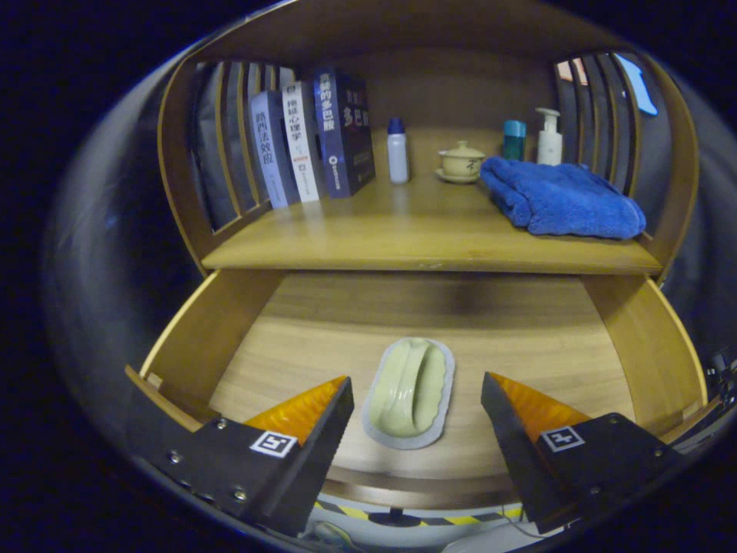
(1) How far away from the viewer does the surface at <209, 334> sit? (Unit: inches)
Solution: Around 10.4 inches.
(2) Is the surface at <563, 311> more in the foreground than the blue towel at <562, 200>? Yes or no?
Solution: No.
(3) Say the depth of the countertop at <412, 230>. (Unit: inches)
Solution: Around 9.5 inches.
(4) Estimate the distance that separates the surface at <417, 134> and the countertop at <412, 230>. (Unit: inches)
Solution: Around 12.3 inches.
